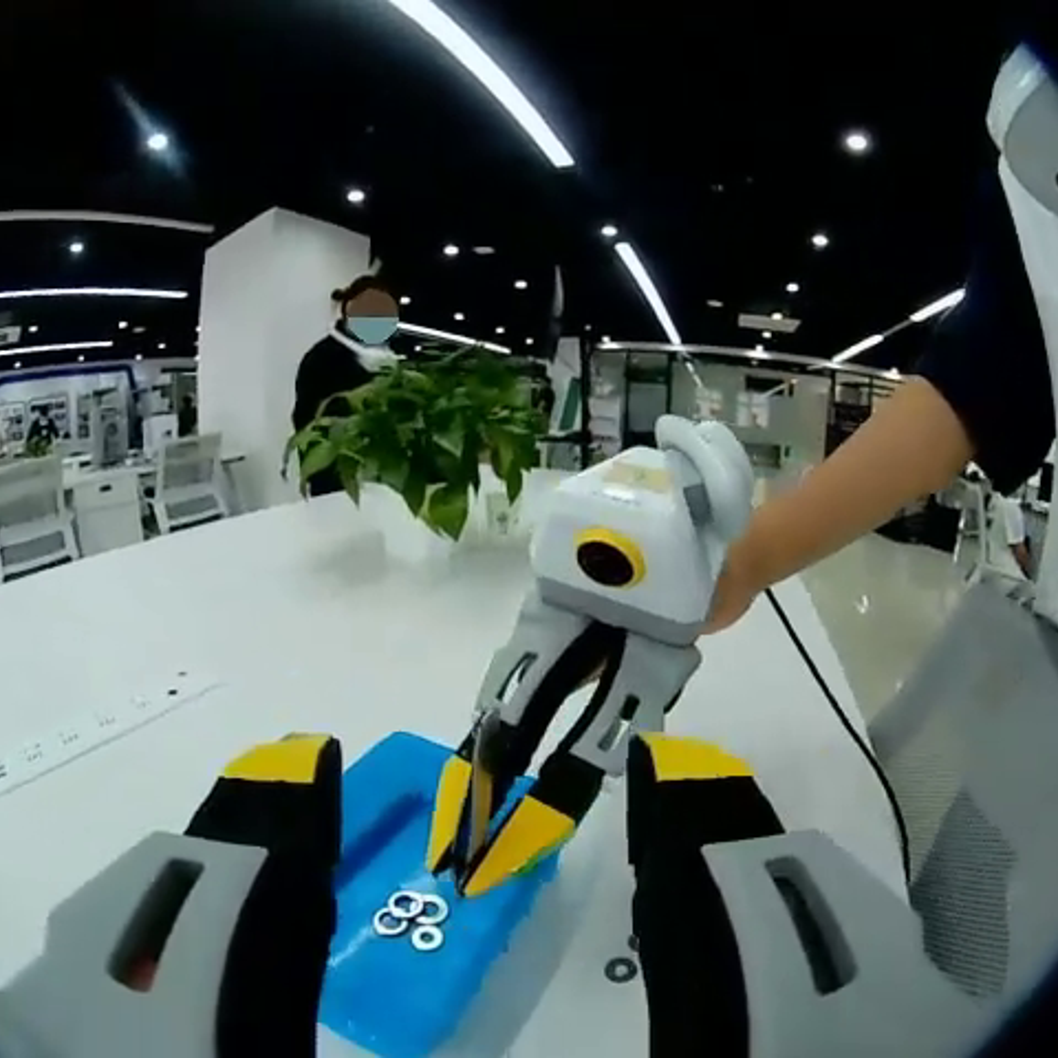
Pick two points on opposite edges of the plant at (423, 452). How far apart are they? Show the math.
Actual span ≈ 30.7 cm
Edges: (348, 490), (532, 398)
Span in pixels = √((532 − 348)² + (490 − 398)²) = 206 px
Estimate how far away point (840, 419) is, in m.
4.321
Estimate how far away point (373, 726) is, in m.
0.339
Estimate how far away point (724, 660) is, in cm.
42.9
